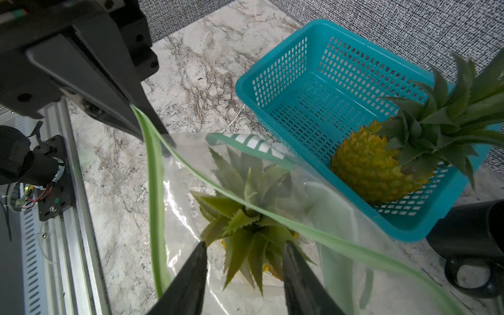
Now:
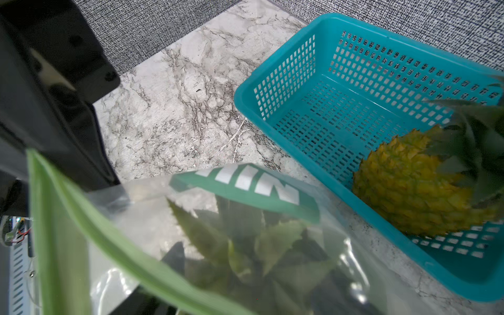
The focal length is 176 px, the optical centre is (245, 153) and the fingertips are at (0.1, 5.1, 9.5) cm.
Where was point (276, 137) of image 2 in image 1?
[270, 123]
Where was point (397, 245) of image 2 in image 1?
[357, 205]
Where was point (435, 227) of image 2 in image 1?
[384, 194]
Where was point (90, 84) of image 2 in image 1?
[141, 68]
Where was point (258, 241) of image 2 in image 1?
[260, 179]
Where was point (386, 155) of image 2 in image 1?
[354, 139]
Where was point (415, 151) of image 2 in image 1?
[373, 135]
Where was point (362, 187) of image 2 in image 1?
[336, 165]
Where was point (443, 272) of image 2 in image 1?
[385, 222]
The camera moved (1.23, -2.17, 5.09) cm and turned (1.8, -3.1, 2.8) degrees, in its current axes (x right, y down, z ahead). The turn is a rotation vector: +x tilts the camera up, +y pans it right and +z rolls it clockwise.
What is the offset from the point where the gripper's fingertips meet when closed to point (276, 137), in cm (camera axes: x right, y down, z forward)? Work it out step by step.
In image 1: (270, 123)
Lens distortion: small, but non-square pixels can throw off triangulation
Depth ≈ 25.4 cm
Right of the camera ≈ 4.5 cm
Down from the camera ≈ -2.1 cm
Offset = (right, down, depth) - fingertips = (4.5, -2.1, 25.4) - (0.1, 5.1, 9.5) = (4.4, -7.2, 15.9) cm
Between the fingers? no
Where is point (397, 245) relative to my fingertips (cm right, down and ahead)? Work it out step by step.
In image 1: (357, 205)
Lens distortion: small
Without the rotation = (357, 205) rotated by (-1.8, 3.1, -2.8) degrees = (375, 207)
Disparity in y = 207 - 245 = -38 px
Pixels from centre = 207 - 153 = 54 px
Depth = (focal length · move down - pixels from centre · move ahead) / disparity = (176 · (-2.17) - 54 · 5.09) / (-38) = (-381.92 - 274.86) / (-38) = -656.78 / (-38) = 17.3 cm
Right of the camera ≈ 14.9 cm
Down from the camera ≈ 8.5 cm
Offset = (right, down, depth) - fingertips = (14.9, 8.5, 17.3) - (0.1, 5.1, 9.5) = (14.8, 3.4, 7.8) cm
Between the fingers? no
